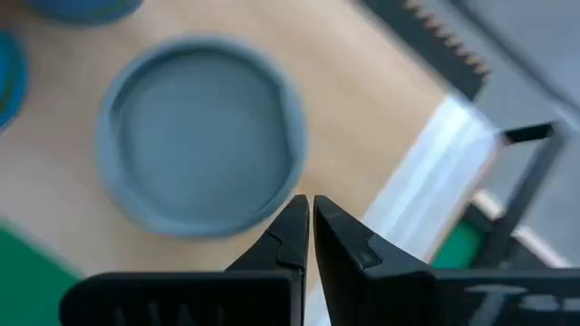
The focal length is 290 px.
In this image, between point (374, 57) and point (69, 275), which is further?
point (374, 57)

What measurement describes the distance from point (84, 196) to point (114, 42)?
83 millimetres

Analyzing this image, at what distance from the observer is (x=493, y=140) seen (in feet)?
0.616

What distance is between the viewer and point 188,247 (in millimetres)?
158

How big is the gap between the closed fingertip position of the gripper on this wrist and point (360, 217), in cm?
7.4

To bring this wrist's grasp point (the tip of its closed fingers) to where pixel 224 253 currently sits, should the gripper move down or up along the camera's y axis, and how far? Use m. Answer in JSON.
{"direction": "down", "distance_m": 0.032}

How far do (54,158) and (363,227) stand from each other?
16.0cm

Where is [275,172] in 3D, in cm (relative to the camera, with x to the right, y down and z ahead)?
(-0.7, 0.5, 13.3)

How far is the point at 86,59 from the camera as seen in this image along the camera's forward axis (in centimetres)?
15.2

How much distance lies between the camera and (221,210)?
0.426 ft

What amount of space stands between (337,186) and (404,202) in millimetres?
44

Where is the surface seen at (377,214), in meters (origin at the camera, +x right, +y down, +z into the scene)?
(0.053, 0.031, 0.176)

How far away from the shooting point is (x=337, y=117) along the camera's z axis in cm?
17.6

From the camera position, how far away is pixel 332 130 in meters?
0.175

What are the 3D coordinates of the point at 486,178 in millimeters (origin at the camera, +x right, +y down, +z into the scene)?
(127, 11, 188)

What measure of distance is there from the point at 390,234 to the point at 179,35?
0.166m

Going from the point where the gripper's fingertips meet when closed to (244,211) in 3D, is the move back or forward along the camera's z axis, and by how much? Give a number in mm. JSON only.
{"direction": "forward", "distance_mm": 24}

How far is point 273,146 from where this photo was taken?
13.2cm

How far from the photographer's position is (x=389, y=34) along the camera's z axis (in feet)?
0.585

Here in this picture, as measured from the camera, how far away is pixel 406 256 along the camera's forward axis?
63 mm

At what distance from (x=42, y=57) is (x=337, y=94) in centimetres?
15.7

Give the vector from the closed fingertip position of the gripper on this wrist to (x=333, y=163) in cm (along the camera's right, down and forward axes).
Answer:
(1.5, -1.7, 6.5)

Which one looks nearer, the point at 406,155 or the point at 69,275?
the point at 69,275

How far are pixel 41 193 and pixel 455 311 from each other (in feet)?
0.607
